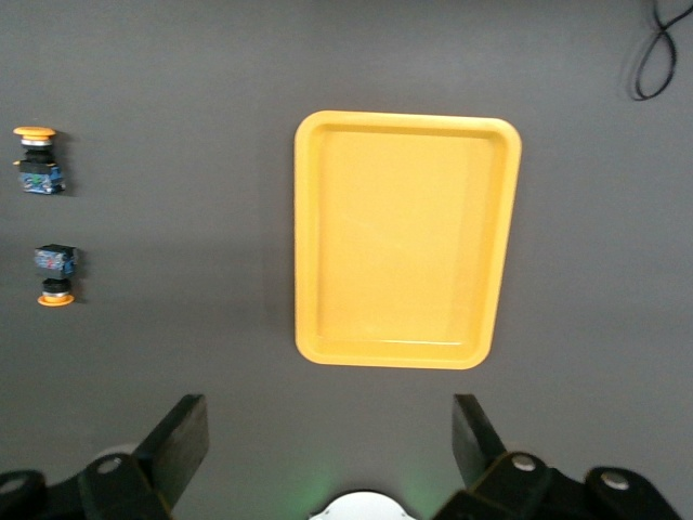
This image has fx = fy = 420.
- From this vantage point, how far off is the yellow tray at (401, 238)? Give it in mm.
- I'd say 552 millimeters.
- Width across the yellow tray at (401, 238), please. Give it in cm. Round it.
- About 27 centimeters across.
